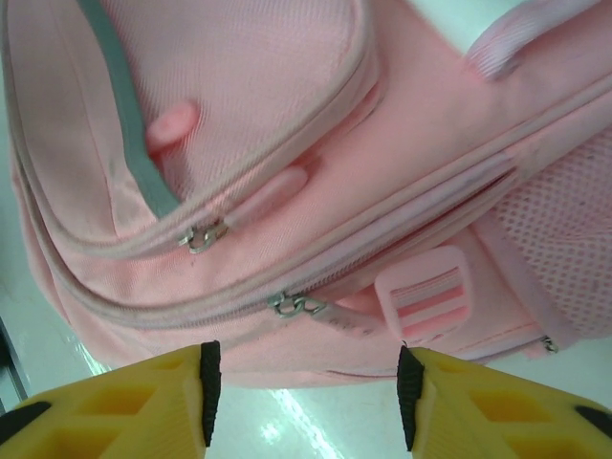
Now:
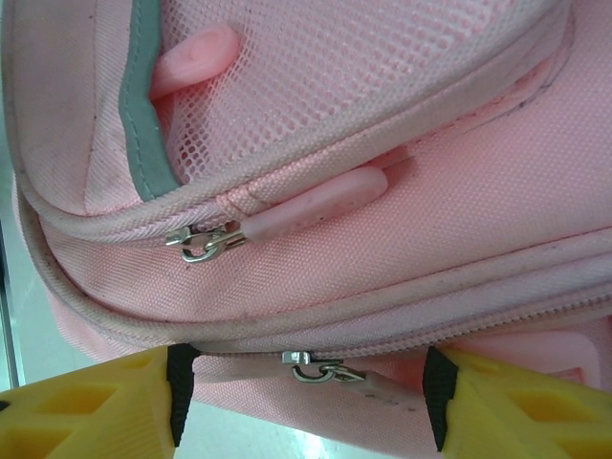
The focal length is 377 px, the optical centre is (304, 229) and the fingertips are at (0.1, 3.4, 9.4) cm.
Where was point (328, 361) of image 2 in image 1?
[296, 295]
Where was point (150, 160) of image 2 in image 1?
[158, 192]
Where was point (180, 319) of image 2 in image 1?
[194, 298]
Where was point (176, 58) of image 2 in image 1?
[157, 129]
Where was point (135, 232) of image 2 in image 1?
[156, 241]
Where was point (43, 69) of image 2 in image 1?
[60, 156]
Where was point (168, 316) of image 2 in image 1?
[185, 299]
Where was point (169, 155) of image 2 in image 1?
[169, 187]
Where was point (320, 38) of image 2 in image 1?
[247, 100]
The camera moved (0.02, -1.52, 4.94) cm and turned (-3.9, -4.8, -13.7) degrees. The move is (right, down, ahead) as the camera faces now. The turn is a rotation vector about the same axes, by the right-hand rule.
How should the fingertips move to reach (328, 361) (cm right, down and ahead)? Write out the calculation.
Same point in image 1: (296, 295)
Lens distortion: small
Corrected for the turn = (296, 295) rotated by (3.9, 4.8, 13.7) degrees = (315, 269)
Shift in y = 269 − 361 = -92 px
Pixels from centre = 269 − 229 = 40 px
Depth = (focal length × move down − pixels from centre × move ahead) ÷ shift = (377 × (-1.52) − 40 × 4.94) ÷ (-92) = (-573.04 − 197.6) ÷ (-92) = -770.64 ÷ (-92) = 8.4 cm
Right of the camera = (x − centre x) × depth ÷ focal length = (328 − 304) × 8.4 ÷ 377 = 0.5 cm
Down from the camera = (y − centre y) × depth ÷ focal length = (361 − 229) × 8.4 ÷ 377 = 2.9 cm
From the fingertips = (right, down, depth) − fingertips = (0.5, 2.9, 8.4) − (0.1, 3.4, 9.4) = (0.4, -0.5, -1.0) cm
Would closing now pinch that exact spot? yes
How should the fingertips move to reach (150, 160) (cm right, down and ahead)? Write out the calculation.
Same point in image 1: (158, 192)
Lens distortion: small
Corrected for the turn = (158, 192) rotated by (3.9, 4.8, 13.7) degrees = (207, 138)
Shift in x = 207 − 150 = 57 px
Pixels from centre = 207 − 304 = -97 px
Depth = (focal length × move right − pixels from centre × move ahead) ÷ shift = (377 × 0.02 − (-97) × 4.94) ÷ 57 = (7.54 − (-479.18)) ÷ 57 = 486.72 ÷ 57 = 8.5 cm
Right of the camera = (x − centre x) × depth ÷ focal length = (150 − 304) × 8.5 ÷ 377 = -3.5 cm
Down from the camera = (y − centre y) × depth ÷ focal length = (160 − 229) × 8.5 ÷ 377 = -1.6 cm
From the fingertips = (right, down, depth) − fingertips = (-3.5, -1.6, 8.5) − (0.1, 3.4, 9.4) = (-3.6, -5.0, -0.9) cm
Would closing now pinch that exact spot? no
